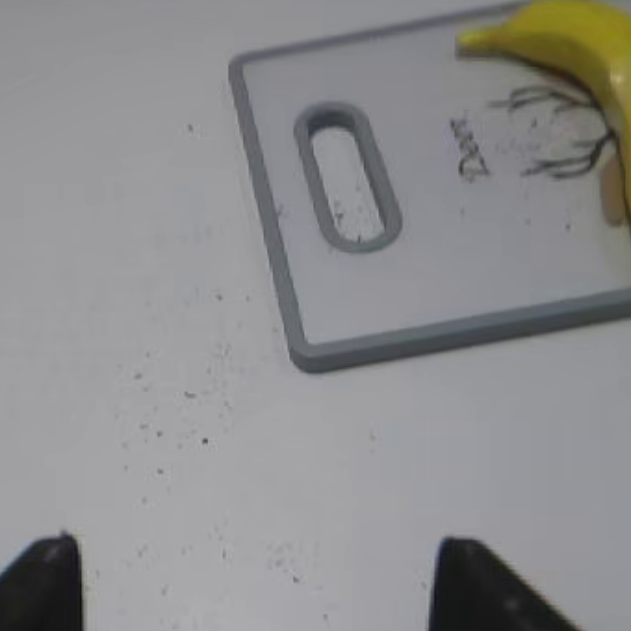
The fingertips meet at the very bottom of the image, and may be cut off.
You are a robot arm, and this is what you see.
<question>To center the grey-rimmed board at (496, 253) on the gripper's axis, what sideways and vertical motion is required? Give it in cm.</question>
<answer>right 11.6 centimetres, down 2.8 centimetres</answer>
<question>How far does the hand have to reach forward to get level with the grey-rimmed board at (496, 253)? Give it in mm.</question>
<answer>roughly 319 millimetres</answer>
